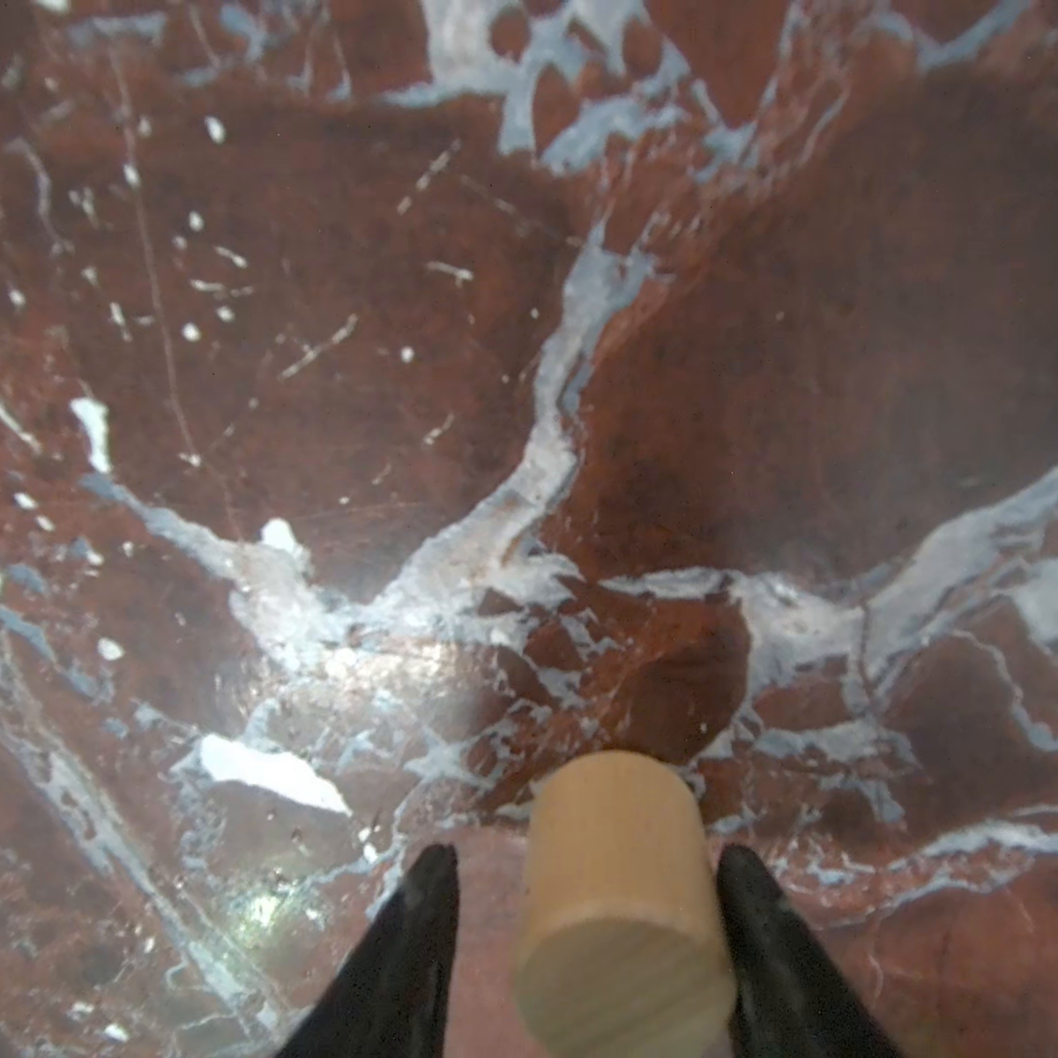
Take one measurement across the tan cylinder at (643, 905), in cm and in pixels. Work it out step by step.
Physical span ~ 2.6 cm
Opposite edges: (525, 905), (718, 905)
Apparent span = 718 - 525 = 193 px
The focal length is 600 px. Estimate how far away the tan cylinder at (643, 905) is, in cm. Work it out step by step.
Depth = focal length * physical span / apparent span = 600 * 2.6 / 193 = 8.1 cm
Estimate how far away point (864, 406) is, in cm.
8.3
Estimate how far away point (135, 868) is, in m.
0.11
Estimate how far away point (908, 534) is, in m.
0.09
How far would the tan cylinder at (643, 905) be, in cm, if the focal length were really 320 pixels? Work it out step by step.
Depth = focal length * physical span / apparent span = 320 * 2.6 / 193 = 4.3 cm
